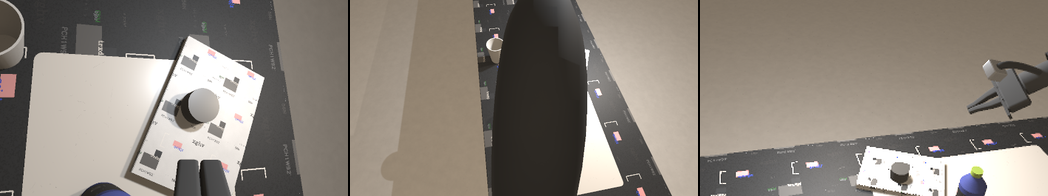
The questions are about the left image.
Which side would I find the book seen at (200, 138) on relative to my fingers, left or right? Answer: right
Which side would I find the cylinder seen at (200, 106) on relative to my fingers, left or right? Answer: right
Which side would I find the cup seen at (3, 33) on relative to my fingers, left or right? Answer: left
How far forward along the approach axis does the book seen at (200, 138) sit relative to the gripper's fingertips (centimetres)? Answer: about 25.4 cm
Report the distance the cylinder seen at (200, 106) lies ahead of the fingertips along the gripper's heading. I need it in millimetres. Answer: about 268 mm
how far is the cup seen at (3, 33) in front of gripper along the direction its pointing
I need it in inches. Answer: about 12.0 in
